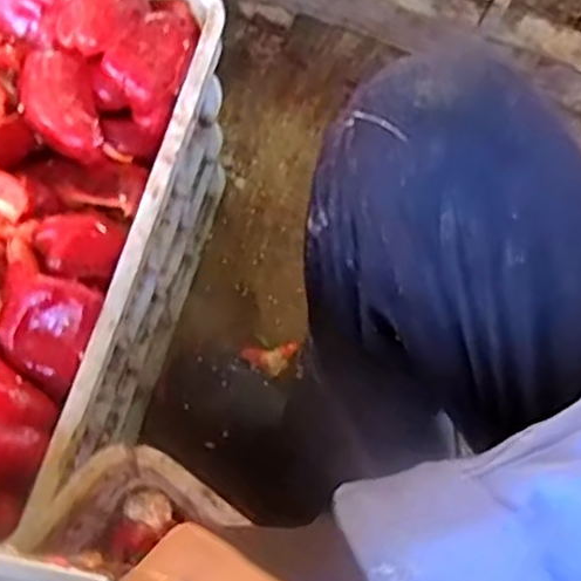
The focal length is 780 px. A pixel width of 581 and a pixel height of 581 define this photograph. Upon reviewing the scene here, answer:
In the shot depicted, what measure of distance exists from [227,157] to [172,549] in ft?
2.205

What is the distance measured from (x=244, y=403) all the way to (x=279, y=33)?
19.09 inches

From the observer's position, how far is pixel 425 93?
0.421 meters

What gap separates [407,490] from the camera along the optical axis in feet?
1.165

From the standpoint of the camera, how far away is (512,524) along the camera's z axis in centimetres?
33.3

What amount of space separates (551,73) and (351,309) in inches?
22.19

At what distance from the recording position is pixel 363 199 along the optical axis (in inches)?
17.11

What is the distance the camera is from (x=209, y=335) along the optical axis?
0.856m

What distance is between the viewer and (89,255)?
2.036ft

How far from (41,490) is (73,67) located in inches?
13.15

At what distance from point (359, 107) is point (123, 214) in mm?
282

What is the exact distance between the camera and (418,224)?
1.400 ft

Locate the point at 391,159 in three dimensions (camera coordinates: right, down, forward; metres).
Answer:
(0.050, -0.063, 0.420)

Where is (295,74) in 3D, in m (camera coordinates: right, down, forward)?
(0.003, -0.259, 1.033)

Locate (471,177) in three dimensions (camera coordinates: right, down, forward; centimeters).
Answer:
(8.9, -5.3, 41.6)

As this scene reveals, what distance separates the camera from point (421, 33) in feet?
3.096

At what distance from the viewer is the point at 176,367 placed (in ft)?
2.728
